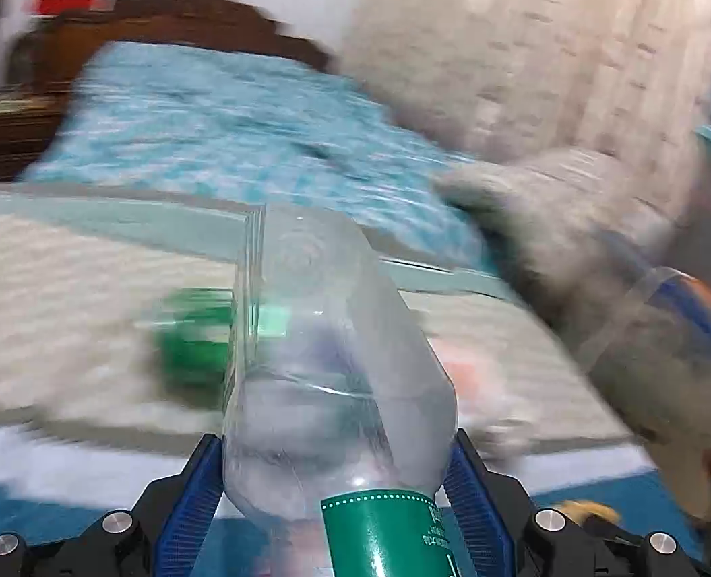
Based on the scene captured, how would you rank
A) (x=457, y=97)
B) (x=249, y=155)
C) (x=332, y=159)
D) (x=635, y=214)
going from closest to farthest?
(x=635, y=214) → (x=249, y=155) → (x=332, y=159) → (x=457, y=97)

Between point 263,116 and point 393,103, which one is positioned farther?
point 393,103

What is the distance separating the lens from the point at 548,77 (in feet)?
4.32

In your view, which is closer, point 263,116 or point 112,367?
point 112,367

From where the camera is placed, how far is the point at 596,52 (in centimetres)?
113.4

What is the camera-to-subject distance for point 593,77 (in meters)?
1.17

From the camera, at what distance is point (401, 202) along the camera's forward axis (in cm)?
87.0

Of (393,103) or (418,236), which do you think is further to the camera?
(393,103)

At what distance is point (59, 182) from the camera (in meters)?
0.50

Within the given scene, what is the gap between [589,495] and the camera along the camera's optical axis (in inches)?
12.75

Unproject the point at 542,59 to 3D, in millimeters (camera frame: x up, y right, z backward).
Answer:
(917, 730, -1322)

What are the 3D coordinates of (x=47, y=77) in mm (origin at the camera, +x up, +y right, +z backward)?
(1067, -1413, -1363)

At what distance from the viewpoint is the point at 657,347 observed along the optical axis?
1.892 ft

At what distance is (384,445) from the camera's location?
100 millimetres

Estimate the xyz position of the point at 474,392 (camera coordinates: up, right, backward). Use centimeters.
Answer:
(-7.9, 9.4, -30.8)

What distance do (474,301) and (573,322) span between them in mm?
296

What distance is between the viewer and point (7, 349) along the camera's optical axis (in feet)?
0.77

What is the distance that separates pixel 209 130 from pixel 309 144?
0.30 meters

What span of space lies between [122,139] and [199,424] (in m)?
0.78

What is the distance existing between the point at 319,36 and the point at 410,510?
2572 millimetres

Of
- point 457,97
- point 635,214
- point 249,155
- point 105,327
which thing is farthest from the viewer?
point 457,97

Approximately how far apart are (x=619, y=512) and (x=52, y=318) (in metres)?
0.57

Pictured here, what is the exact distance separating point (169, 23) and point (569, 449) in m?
2.23
